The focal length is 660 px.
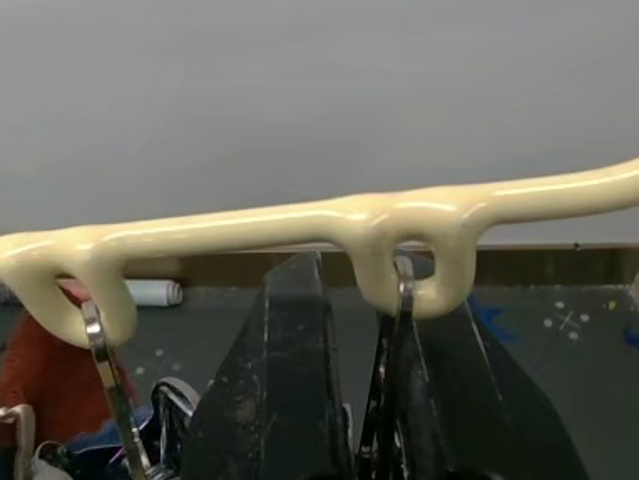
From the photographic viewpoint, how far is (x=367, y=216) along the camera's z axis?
0.252 feet

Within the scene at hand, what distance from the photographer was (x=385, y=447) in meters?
0.08

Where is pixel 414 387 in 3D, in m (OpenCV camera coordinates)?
(0.010, 0.016, 0.073)

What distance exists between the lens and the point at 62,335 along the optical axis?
0.281ft

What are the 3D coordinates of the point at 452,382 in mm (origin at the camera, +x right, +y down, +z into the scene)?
(14, 15, 70)

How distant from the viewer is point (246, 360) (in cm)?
7.3

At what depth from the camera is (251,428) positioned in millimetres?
65

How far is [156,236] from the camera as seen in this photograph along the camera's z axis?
0.262 ft

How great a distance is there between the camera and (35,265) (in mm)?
80

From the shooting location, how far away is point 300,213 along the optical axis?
0.260 feet

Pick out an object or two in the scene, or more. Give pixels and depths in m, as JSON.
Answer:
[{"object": "end metal clip", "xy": [383, 455], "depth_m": 0.078}]
